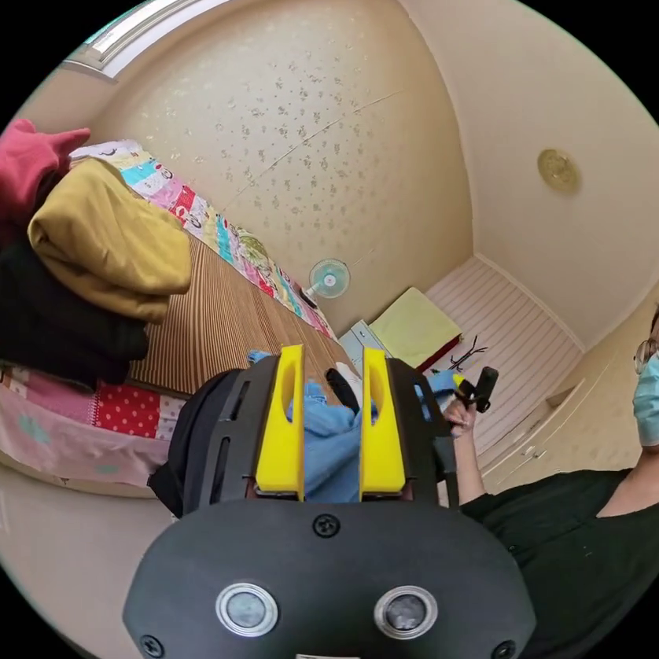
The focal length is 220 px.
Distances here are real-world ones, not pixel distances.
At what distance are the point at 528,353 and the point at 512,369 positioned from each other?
43.2cm

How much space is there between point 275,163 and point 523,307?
448.6 cm

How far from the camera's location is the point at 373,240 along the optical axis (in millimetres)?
2977

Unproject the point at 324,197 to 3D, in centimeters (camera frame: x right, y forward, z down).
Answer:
(-6.7, 228.6, -149.4)

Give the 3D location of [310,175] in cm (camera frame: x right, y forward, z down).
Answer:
(-21.4, 205.1, -163.3)

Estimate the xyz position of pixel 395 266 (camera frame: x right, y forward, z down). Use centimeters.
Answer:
(108.3, 349.2, -105.9)

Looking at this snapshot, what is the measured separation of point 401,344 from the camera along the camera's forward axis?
3.654 m

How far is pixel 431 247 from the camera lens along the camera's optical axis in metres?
3.517

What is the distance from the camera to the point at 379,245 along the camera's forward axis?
3076mm

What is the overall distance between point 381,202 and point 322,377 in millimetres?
2403

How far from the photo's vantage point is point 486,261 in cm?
384.5

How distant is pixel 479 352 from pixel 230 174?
13.903ft

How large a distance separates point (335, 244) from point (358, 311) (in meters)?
1.421

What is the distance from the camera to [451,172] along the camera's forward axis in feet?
8.544

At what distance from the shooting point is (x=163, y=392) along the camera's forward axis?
41.8 cm

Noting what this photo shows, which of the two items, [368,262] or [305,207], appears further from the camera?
[368,262]

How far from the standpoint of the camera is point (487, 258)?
3.807m

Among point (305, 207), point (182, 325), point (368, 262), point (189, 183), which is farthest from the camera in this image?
point (368, 262)

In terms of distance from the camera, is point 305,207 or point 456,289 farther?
point 456,289

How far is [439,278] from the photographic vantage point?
4.257m

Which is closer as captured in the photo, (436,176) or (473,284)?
(436,176)

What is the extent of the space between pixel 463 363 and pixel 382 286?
1.933 m

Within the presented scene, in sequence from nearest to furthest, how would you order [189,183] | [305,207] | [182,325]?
[182,325] → [189,183] → [305,207]
